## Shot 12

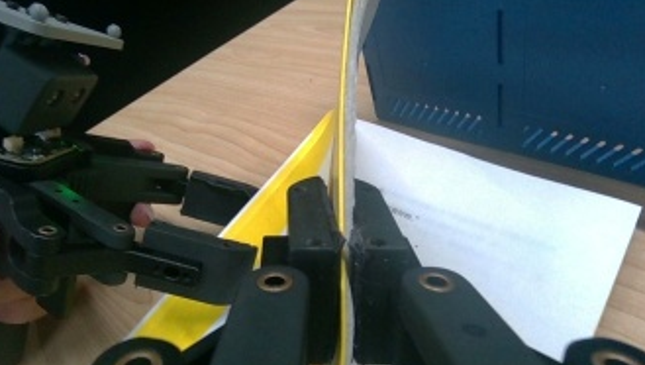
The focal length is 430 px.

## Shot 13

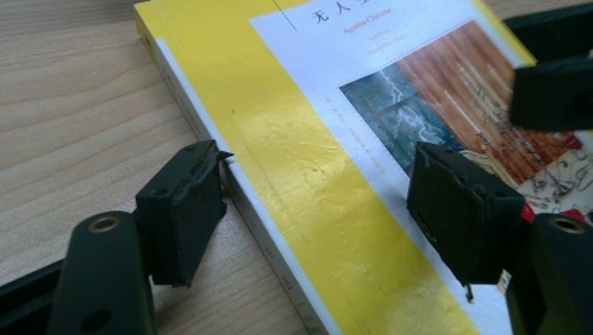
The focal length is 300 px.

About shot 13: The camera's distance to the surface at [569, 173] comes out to 0.123m.
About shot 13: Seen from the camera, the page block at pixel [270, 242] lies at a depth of 0.091m.
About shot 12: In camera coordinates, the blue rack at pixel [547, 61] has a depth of 0.185m.
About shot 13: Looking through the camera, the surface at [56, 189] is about 0.094m away.
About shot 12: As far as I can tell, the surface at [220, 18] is 0.832m from the camera.
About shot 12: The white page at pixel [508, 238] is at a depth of 0.191m.
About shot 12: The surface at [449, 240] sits 0.198m from the camera.
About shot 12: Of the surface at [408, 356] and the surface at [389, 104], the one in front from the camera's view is the surface at [408, 356].
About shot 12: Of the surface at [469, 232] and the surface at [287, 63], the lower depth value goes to the surface at [469, 232].
